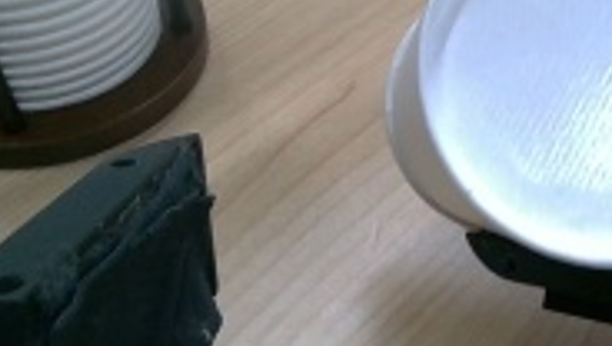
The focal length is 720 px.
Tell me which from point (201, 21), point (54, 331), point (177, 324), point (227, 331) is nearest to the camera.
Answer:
point (54, 331)

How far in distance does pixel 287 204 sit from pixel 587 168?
14.5cm

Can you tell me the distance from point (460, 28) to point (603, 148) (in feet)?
0.09

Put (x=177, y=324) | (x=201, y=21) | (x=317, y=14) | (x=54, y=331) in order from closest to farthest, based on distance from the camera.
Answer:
(x=54, y=331) < (x=177, y=324) < (x=201, y=21) < (x=317, y=14)

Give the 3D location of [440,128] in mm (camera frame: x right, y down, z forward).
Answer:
(19, -6, 99)

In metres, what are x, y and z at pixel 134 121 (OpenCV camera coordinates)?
(-0.053, -0.017, 0.248)

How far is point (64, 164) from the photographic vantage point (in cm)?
24.6

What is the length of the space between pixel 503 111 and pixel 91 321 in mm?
57

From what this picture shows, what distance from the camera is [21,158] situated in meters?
0.24

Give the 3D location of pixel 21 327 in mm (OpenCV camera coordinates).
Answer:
(-24, 13, 69)

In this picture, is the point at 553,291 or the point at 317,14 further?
the point at 317,14

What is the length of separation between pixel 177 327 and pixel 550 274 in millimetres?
84

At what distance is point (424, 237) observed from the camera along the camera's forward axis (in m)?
0.22

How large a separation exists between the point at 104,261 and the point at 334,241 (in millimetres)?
149

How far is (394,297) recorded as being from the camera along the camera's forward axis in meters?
0.21

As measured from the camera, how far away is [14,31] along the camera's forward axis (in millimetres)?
218

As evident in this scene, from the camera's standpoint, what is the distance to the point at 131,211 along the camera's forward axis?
85 millimetres

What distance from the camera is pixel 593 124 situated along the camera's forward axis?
3.75 inches

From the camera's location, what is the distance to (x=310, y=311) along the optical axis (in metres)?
0.21

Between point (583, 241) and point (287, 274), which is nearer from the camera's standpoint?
point (583, 241)

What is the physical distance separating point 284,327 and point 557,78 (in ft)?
0.43

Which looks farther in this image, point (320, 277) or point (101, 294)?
point (320, 277)

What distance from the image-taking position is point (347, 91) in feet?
0.87
